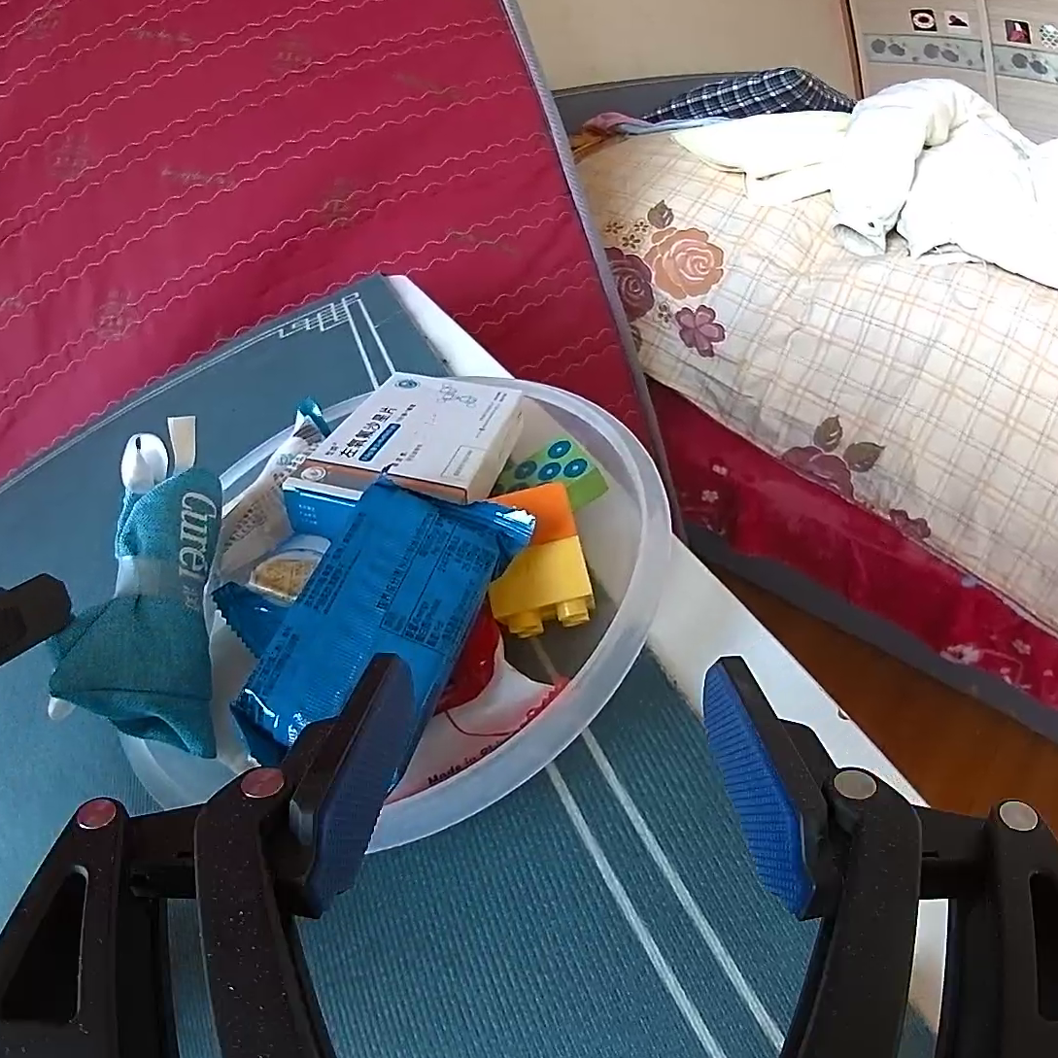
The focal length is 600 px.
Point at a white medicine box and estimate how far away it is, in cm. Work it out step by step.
Position in the image: (421, 432)
Opposite edges: (334, 428), (513, 446)
Apparent size = sqrt((513 - 334)^2 + (446 - 428)^2) = 180 px
True size: about 7.0 cm
Distance from the camera = focal length * true size / apparent size = 600 * 7.0 / 180 = 23.3 cm
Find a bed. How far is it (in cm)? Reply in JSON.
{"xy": [989, 393], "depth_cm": 60.1}
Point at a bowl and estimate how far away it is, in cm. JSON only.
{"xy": [631, 628], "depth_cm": 16.0}
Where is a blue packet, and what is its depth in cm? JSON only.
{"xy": [368, 617], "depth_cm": 14.9}
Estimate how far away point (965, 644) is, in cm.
68.1
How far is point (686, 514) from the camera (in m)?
1.049
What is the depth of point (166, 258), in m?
0.562
